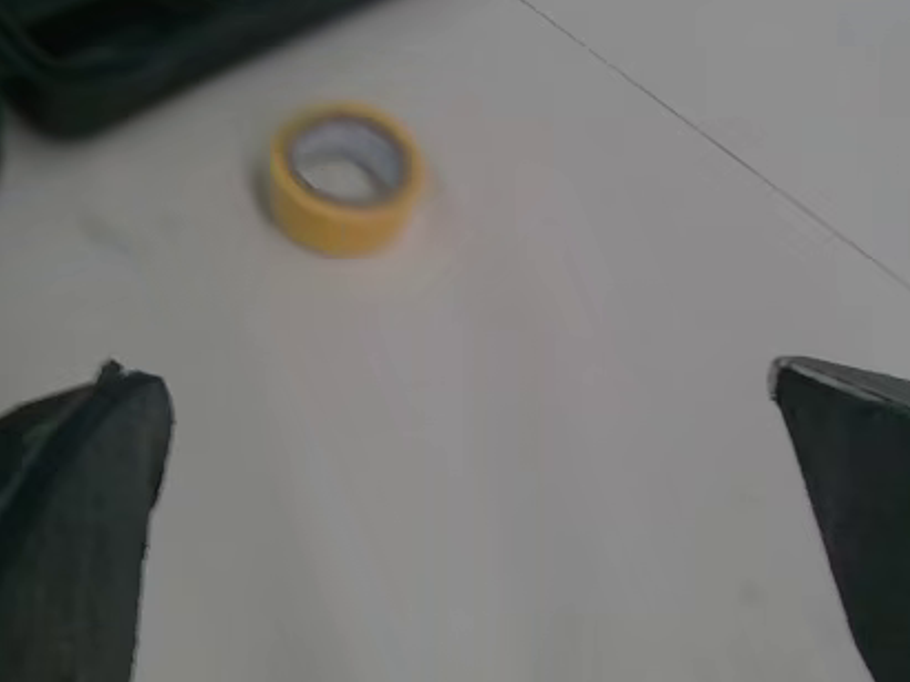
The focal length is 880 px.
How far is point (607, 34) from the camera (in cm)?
36.3
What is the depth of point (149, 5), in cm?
27.7
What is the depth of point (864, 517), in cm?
8.2
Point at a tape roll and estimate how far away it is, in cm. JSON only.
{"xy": [346, 162], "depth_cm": 28.1}
